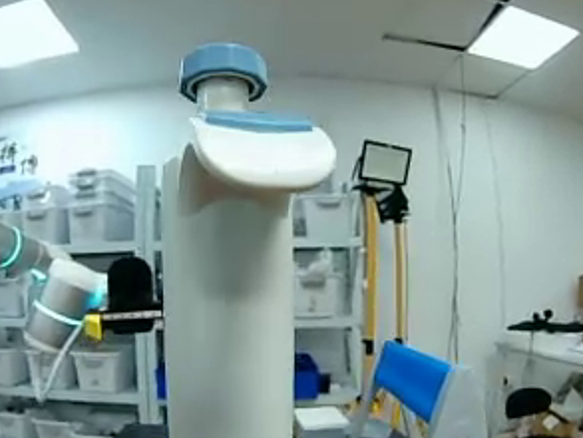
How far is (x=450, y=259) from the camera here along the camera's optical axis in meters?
2.833

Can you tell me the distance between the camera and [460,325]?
109.20 inches

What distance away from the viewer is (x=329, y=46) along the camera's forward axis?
2.585 m

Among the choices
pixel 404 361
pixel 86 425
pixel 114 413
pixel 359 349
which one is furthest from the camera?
pixel 359 349

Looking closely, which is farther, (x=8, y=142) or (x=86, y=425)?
(x=8, y=142)

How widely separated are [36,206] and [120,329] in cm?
201.7

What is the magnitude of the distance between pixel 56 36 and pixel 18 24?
0.866 ft

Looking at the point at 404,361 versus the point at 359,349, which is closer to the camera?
the point at 404,361

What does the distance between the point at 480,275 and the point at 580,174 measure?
152.6 centimetres

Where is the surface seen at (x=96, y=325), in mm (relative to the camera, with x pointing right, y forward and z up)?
(-244, 474, -129)

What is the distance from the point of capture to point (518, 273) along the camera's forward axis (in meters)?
2.897

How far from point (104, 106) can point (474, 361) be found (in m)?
3.274

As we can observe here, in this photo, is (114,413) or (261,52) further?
(261,52)

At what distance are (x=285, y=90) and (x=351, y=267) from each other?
4.377 ft

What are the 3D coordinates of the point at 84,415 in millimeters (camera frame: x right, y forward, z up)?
(-1256, 2130, -1170)

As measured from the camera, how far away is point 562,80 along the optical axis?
2690 millimetres

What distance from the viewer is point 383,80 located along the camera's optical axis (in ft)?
9.914

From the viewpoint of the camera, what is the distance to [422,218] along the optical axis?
112.79 inches

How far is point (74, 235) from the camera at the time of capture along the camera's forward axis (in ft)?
7.045

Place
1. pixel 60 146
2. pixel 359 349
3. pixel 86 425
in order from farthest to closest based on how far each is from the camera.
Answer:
pixel 60 146, pixel 359 349, pixel 86 425

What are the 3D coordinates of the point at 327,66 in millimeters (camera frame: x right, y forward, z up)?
(271, 2827, 1077)

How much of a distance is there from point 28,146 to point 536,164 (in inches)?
157.90

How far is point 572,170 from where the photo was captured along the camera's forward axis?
313.0 centimetres
